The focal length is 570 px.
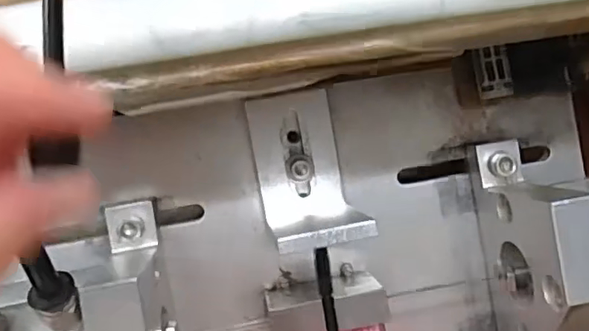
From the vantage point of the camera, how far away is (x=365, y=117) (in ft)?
0.88

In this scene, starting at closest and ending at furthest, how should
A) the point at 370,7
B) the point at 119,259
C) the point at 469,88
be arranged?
the point at 370,7 → the point at 119,259 → the point at 469,88

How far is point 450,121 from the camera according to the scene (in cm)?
27.1

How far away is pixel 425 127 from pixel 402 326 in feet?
0.31

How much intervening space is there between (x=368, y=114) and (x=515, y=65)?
2.75 inches

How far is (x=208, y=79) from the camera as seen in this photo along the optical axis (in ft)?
0.59

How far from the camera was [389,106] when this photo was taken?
0.27m

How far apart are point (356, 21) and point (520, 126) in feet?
0.45

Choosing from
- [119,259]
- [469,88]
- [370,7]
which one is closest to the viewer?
[370,7]

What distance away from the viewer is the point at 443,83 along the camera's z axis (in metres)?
0.27

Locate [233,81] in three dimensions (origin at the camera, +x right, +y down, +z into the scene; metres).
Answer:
(-0.020, -0.028, 0.184)

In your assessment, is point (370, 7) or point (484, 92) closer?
point (370, 7)

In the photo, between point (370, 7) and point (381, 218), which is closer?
point (370, 7)

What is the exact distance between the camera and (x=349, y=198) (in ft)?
0.87

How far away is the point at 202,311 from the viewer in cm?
26.5

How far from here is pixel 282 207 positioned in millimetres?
258

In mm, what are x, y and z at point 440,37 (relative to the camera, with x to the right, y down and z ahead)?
(48, -43, 185)

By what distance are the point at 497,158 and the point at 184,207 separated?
143 mm

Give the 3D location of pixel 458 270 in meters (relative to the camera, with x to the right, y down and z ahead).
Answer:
(0.078, 0.049, 0.276)

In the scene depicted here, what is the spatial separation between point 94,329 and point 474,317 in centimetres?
17.4

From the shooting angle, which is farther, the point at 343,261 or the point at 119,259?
the point at 343,261

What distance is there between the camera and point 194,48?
0.561 ft
